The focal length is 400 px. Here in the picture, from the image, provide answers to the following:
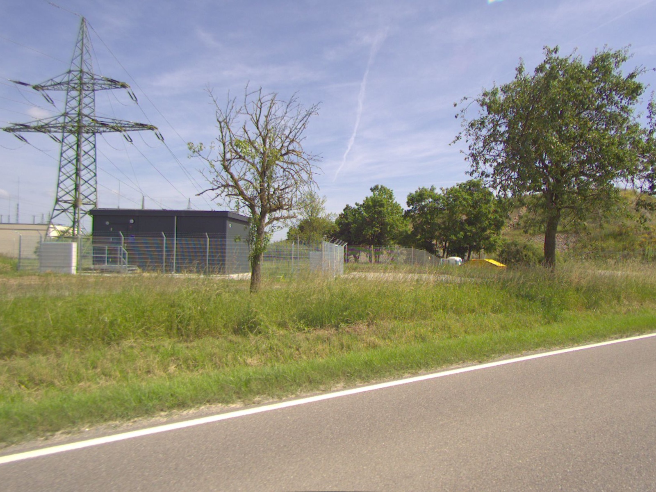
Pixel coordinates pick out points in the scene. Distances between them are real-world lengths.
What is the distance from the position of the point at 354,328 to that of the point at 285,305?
142 cm

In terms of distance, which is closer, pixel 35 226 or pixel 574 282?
pixel 574 282

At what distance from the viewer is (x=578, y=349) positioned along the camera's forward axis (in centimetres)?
642

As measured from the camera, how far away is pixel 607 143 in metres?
11.7

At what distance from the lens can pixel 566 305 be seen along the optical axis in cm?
1098

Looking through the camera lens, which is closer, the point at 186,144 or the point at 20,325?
the point at 20,325

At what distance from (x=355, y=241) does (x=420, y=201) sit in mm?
14875

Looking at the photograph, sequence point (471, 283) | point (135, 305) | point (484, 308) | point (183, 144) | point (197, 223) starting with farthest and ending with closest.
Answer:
point (197, 223) > point (471, 283) > point (484, 308) > point (183, 144) > point (135, 305)

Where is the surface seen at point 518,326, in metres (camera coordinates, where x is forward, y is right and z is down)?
(8.77, 4.17, 1.70)

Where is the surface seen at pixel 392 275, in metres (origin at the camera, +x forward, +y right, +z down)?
(9.12, 1.45, 0.65)

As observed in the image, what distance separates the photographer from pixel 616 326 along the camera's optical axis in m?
8.42

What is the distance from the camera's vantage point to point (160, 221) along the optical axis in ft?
82.0

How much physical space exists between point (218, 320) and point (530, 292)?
27.6ft

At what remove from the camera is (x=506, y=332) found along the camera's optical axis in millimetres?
7161

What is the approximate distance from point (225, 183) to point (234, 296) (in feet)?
7.36

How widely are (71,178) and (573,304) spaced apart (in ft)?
142

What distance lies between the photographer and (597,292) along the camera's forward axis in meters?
12.0

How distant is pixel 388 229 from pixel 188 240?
48.9 metres

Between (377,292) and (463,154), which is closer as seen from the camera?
(377,292)

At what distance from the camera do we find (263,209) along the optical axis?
7.61 metres

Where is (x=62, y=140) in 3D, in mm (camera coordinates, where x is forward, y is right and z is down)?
(39880, -25915, -9903)

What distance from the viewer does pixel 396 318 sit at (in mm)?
8274

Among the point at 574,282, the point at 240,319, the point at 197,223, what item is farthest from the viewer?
the point at 197,223
